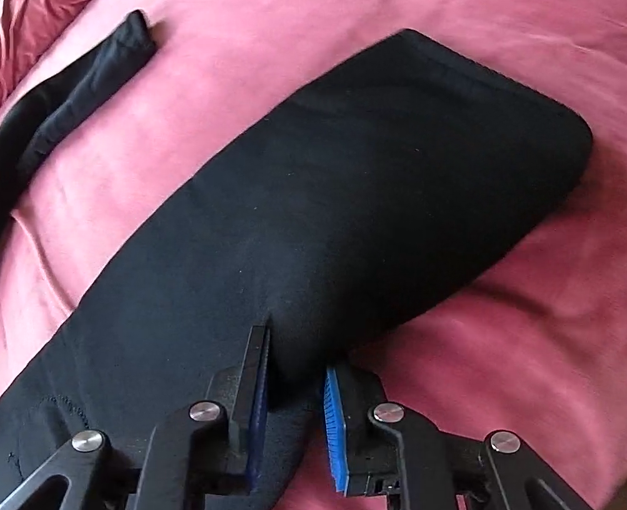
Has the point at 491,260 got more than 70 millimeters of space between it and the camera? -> Yes.
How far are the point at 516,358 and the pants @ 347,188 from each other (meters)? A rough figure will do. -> Roughly 0.09 meters in a straight line.
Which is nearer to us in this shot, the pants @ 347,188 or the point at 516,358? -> The point at 516,358.
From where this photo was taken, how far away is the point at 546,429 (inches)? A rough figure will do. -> Looks like 4 inches.
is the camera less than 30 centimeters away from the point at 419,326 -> Yes.
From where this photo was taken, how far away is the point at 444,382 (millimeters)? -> Its depth is about 129 millimeters.
